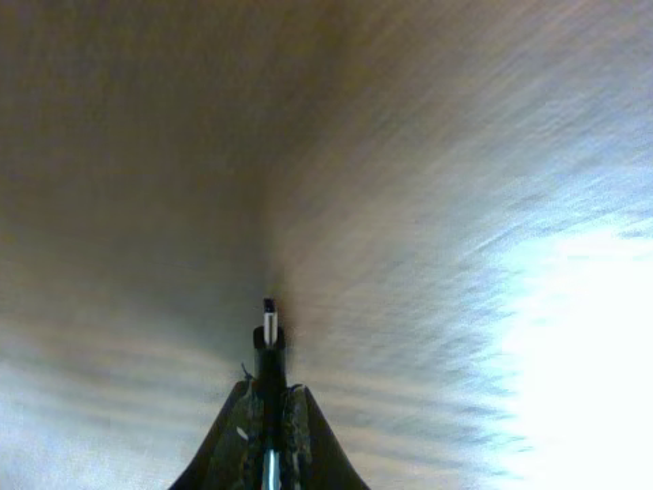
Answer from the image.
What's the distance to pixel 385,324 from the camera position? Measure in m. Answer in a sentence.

From the lens, pixel 385,324 is about 0.094 m away.

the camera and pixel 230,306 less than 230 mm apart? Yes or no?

Yes.

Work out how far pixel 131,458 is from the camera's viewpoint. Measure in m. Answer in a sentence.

Measured from the camera, pixel 131,458 is 0.134 m away.

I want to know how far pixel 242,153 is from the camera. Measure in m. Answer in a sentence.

Pixel 242,153 sits 0.079 m from the camera.

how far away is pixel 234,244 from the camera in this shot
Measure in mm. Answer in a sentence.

Pixel 234,244 has a depth from the camera of 89 mm.

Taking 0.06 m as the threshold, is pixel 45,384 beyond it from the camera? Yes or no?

Yes.

